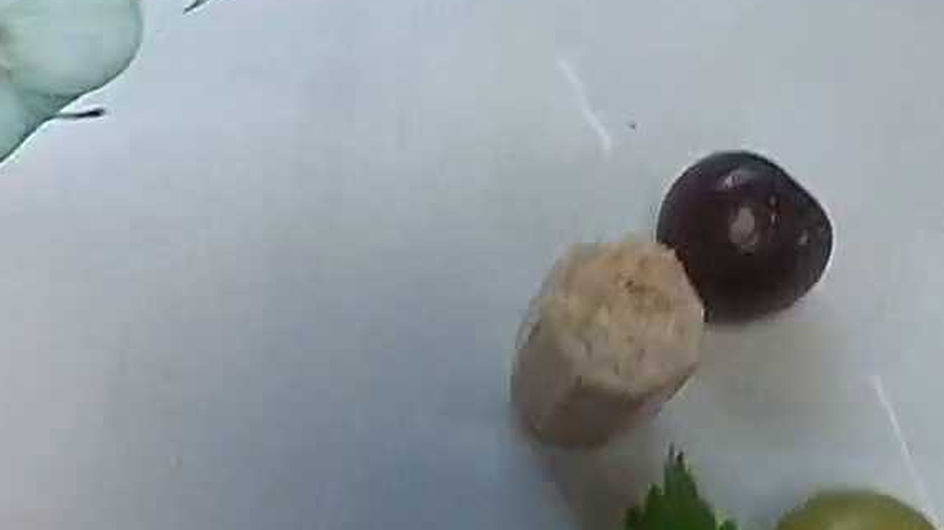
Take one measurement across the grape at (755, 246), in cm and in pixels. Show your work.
Real span ≈ 2.8 cm
Opposite edges: (700, 162), (792, 303)
Span in the image = √((792 − 700)² + (303 − 162)²) = 168 px
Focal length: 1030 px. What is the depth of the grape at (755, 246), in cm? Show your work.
Distance from the camera = focal length × real span ÷ span in the image = 1030 × 2.8 ÷ 168 = 17.2 cm
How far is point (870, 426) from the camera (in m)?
0.173
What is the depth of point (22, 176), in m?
0.153
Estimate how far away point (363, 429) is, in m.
0.150
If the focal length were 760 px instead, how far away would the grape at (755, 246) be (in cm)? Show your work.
Distance from the camera = focal length × real span ÷ span in the image = 760 × 2.8 ÷ 168 = 12.7 cm
